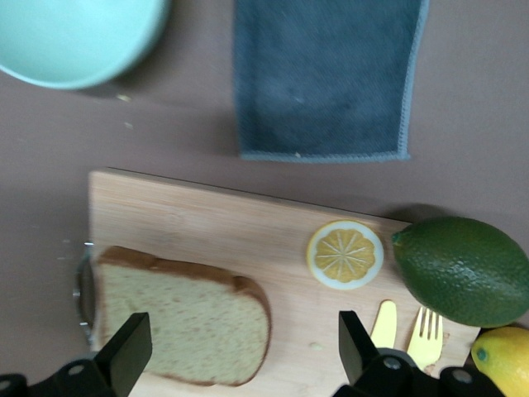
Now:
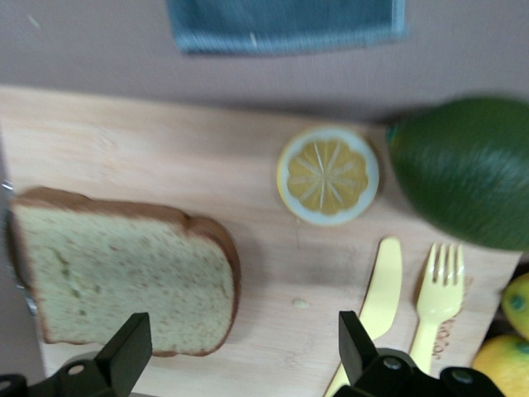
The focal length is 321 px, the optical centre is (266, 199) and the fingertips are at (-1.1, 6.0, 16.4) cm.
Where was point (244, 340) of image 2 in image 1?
[268, 373]
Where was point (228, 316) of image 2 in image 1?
[260, 356]
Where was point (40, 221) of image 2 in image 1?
[119, 276]
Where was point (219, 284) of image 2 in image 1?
[256, 331]
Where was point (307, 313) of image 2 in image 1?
[321, 354]
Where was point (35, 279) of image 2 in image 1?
[106, 320]
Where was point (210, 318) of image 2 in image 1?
[245, 357]
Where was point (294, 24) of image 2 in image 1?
[328, 148]
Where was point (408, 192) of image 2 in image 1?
[406, 279]
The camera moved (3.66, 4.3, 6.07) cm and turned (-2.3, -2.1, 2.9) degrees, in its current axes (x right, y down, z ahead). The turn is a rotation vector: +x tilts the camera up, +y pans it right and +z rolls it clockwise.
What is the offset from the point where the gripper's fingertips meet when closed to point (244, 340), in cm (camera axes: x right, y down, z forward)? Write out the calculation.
In image 1: (268, 373)
Lens distortion: small
With the camera's turn undone = (268, 373) rotated by (2.3, 2.1, -2.9) degrees = (288, 356)
Disparity in x = 288 - 244 = 44 px
Pixels from centre = 288 - 266 = 22 px
Depth = (focal length * move right - pixels from centre * move ahead) / disparity = (321 * 3.66 - 22 * 6.07) / 44 = (1174.86 - 133.54) / 44 = 1041.32 / 44 = 23.7 cm
Right of the camera = (x - centre x) * depth / focal length = (244 - 266) * 23.7 / 321 = -1.6 cm
Down from the camera = (y - centre y) * depth / focal length = (340 - 199) * 23.7 / 321 = 10.4 cm
Offset = (right, down, depth) - fingertips = (-1.6, 10.4, 23.7) - (-1.1, 6.0, 16.4) = (-0.5, 4.4, 7.3) cm
Would closing now pinch that exact spot? no
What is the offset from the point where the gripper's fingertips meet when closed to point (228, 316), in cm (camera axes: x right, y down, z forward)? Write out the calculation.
In image 1: (260, 356)
Lens distortion: small
With the camera's turn undone = (260, 356) rotated by (2.3, 2.1, -2.9) degrees = (279, 340)
Disparity in x = 279 - 228 = 51 px
Pixels from centre = 279 - 266 = 13 px
Depth = (focal length * move right - pixels from centre * move ahead) / disparity = (321 * 3.66 - 13 * 6.07) / 51 = (1174.86 - 78.91) / 51 = 1095.95 / 51 = 21.5 cm
Right of the camera = (x - centre x) * depth / focal length = (228 - 266) * 21.5 / 321 = -2.5 cm
Down from the camera = (y - centre y) * depth / focal length = (316 - 199) * 21.5 / 321 = 7.8 cm
Offset = (right, down, depth) - fingertips = (-2.5, 7.8, 21.5) - (-1.1, 6.0, 16.4) = (-1.4, 1.8, 5.1) cm
Would closing now pinch that exact spot? no
